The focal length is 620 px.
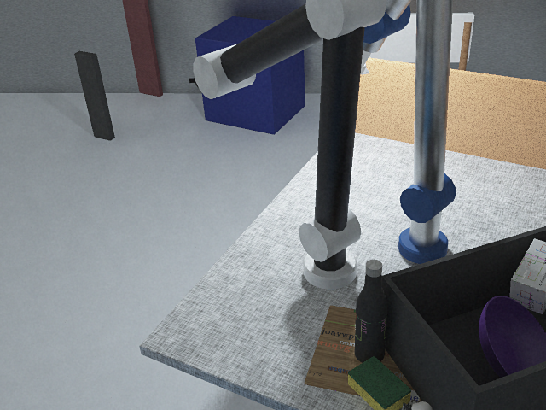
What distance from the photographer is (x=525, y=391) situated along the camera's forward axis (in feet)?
3.296

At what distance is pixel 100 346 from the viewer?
2.179 meters

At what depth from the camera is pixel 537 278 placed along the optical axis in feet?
3.847

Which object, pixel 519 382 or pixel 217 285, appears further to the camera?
pixel 217 285

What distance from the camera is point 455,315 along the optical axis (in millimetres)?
1321

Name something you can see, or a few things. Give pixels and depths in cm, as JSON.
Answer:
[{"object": "sponge", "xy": [379, 385], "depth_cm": 114.4}, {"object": "bowl", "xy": [510, 336], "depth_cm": 121.4}, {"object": "bottle", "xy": [371, 315], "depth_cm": 115.4}]

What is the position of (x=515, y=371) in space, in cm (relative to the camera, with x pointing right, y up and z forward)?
(45.5, -31.1, 116.9)

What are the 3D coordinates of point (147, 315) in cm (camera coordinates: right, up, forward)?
(-46.3, -40.6, 229.3)

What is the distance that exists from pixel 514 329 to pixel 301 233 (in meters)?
0.478

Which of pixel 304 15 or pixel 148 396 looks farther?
pixel 148 396

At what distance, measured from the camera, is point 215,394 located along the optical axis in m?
1.983

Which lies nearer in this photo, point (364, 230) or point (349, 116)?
point (349, 116)

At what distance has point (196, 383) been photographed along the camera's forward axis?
79.56 inches

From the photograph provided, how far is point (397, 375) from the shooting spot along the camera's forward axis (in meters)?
1.204

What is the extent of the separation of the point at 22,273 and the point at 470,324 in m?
1.886

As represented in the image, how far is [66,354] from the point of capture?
84.95 inches

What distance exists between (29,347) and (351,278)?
1.335 m

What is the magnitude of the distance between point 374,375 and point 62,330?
1450mm
